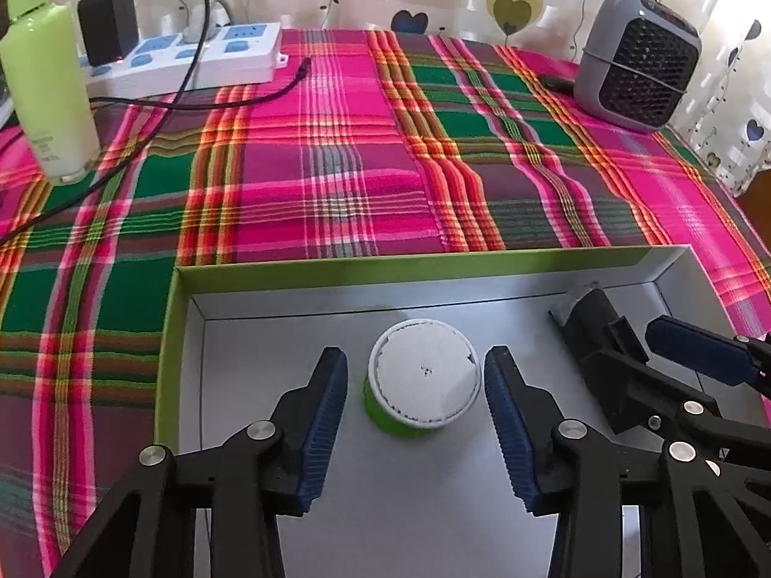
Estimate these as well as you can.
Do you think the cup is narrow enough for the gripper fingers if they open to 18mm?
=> nope
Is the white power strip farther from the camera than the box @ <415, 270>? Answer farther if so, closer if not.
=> farther
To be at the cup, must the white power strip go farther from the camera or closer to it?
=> closer
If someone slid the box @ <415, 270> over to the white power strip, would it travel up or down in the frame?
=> up
